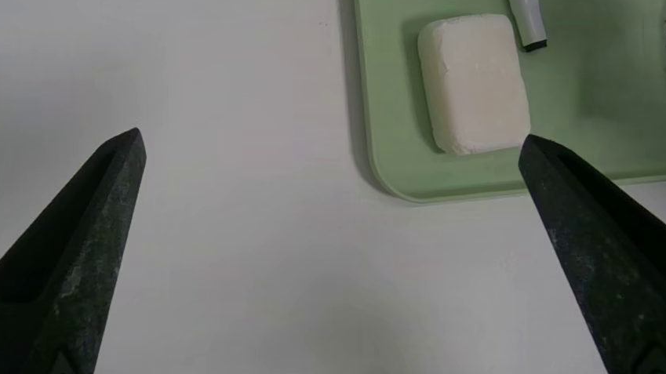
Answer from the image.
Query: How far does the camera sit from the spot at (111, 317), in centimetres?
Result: 26.8 centimetres.
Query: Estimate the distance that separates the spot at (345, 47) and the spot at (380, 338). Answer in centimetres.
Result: 18.3 centimetres.
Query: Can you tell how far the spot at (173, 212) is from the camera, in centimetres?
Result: 28.0 centimetres.
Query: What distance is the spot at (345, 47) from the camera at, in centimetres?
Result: 31.9 centimetres.
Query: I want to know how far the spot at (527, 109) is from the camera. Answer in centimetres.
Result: 32.8 centimetres.
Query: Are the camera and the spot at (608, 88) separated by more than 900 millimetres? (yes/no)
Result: No.
